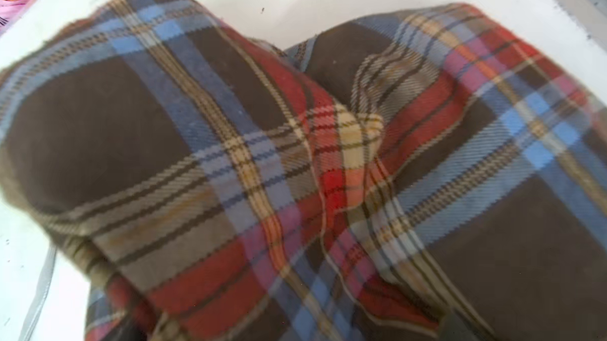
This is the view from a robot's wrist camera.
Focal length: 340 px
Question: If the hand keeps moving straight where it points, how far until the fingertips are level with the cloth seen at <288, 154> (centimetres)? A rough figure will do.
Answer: 3 cm

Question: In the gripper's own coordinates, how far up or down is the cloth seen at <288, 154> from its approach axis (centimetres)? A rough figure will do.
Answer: 3 cm up

